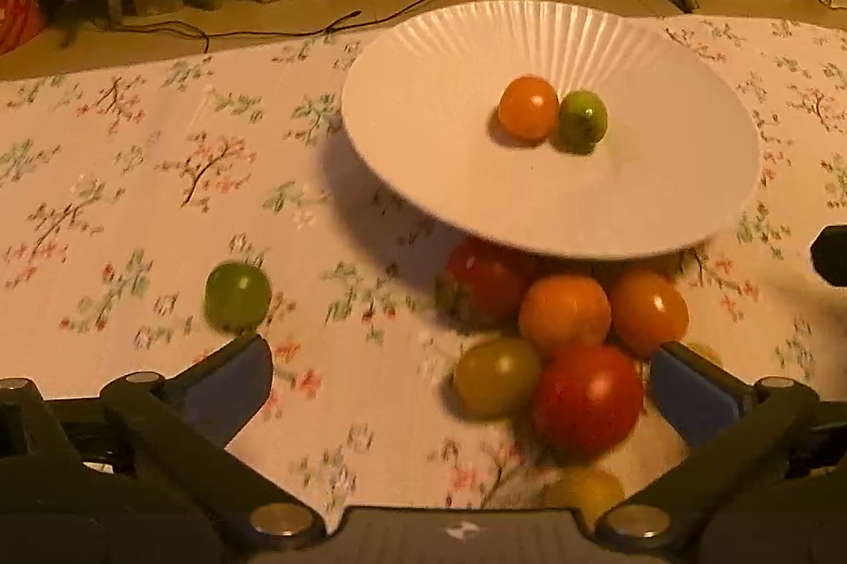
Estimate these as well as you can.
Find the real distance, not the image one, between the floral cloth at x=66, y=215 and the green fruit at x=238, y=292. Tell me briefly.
The distance is about 12.7 centimetres.
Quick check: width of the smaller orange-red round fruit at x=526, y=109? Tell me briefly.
I'd estimate 3.1 centimetres.
